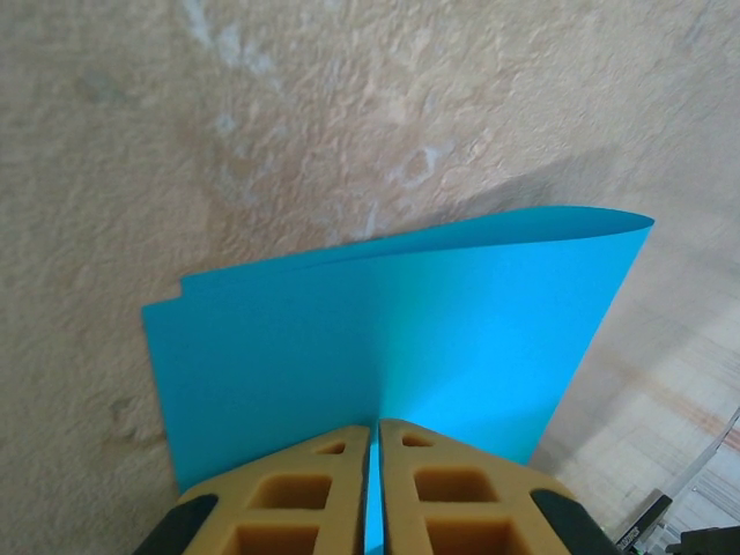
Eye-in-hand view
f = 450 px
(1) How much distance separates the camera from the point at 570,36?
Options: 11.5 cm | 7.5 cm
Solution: 7.5 cm
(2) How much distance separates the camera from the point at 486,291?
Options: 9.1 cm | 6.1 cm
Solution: 9.1 cm
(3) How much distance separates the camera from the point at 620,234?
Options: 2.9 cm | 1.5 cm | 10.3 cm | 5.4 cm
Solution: 10.3 cm
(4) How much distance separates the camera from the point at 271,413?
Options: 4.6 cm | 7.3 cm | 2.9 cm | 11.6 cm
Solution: 7.3 cm
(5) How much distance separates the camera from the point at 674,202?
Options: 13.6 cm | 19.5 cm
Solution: 13.6 cm
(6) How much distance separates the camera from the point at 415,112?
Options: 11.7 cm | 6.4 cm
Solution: 6.4 cm
